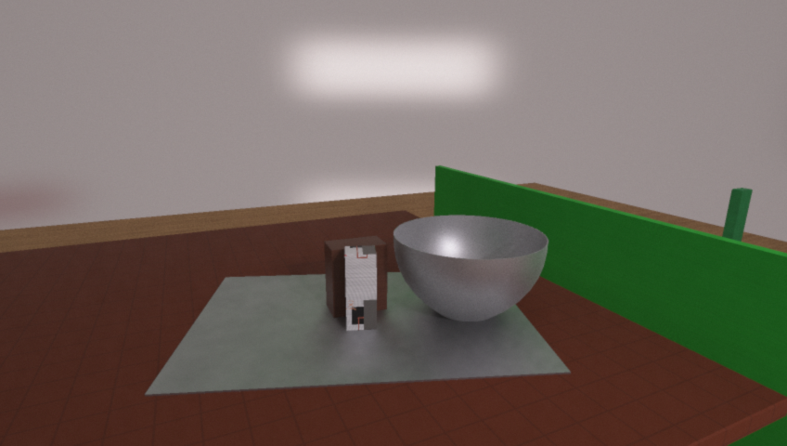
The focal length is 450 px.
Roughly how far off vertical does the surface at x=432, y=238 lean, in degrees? ~14 deg.
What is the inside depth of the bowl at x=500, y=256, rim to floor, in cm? ~12.8 cm.
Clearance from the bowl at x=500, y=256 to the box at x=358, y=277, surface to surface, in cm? ~3.5 cm.
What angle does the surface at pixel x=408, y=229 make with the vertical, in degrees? ~3 deg.
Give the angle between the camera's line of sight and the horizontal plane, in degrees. ~15 deg.
